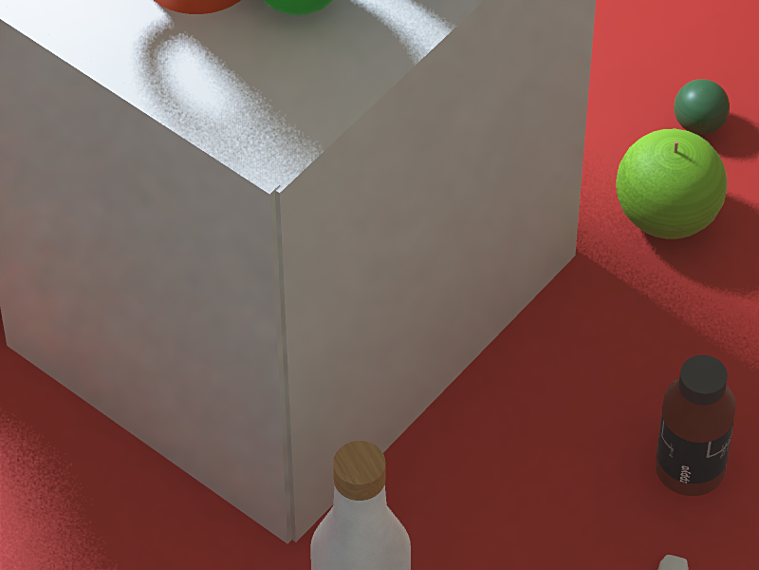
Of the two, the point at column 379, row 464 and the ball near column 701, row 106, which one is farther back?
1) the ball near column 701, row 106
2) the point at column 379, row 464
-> 1) the ball near column 701, row 106
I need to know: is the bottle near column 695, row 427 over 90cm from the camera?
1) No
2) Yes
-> 2) Yes
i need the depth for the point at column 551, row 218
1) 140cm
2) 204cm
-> 2) 204cm
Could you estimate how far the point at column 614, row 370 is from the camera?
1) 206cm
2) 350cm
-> 1) 206cm
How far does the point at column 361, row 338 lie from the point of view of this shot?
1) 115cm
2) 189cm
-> 2) 189cm
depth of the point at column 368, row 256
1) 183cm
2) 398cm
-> 1) 183cm
